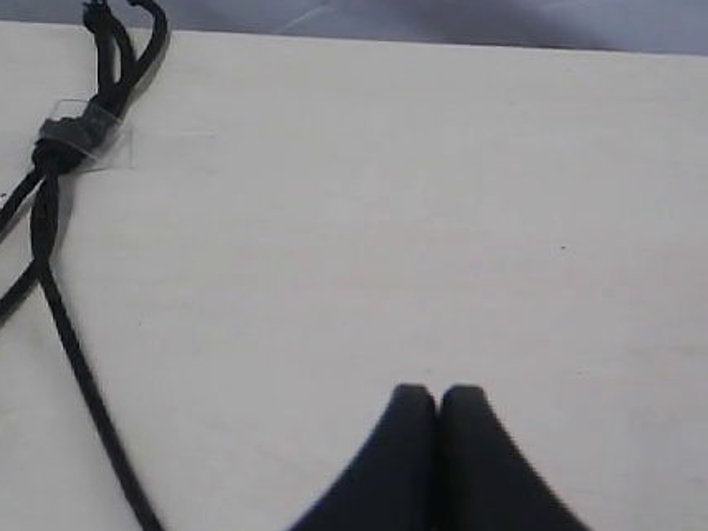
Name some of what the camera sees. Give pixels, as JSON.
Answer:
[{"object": "cord", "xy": [57, 148]}]

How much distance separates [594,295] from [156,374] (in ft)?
0.660

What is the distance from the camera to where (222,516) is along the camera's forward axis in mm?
329

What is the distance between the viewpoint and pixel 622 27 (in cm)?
73.2

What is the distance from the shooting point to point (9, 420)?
1.202 feet

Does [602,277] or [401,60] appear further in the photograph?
[401,60]

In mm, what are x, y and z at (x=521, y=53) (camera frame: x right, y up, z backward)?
(101, 127, -480)

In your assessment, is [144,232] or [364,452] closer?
[364,452]

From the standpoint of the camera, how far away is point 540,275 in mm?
381

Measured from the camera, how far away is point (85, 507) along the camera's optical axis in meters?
0.339

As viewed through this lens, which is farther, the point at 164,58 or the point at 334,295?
the point at 164,58

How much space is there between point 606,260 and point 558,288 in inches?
1.14

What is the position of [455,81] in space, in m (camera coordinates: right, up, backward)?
(0.059, 0.107, -0.470)

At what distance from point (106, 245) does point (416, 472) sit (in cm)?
35.6

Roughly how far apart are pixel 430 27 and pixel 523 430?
55.3cm

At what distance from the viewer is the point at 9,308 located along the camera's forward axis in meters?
0.403

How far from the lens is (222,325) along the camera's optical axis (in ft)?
1.262

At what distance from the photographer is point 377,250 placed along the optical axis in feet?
1.314
